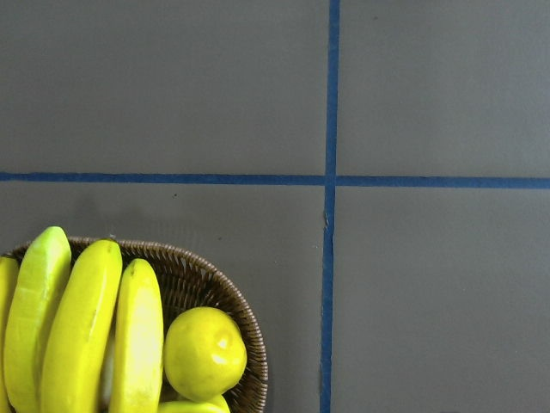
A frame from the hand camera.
To fit around the plump yellow fruit at 204,350, the fingers should spread 6.8 centimetres.
A string stretched from the plump yellow fruit at 204,350 to the banana at 45,270 would measure 15.2 centimetres.
